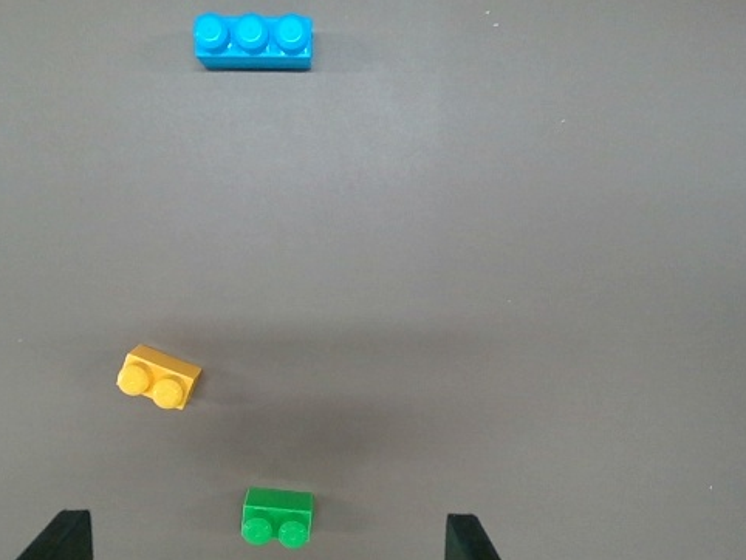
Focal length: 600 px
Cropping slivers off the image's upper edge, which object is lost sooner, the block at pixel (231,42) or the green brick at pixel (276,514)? the block
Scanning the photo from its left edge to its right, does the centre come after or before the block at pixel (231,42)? after
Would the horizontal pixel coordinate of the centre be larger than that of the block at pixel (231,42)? yes
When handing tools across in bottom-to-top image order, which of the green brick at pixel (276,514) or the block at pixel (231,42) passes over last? the block
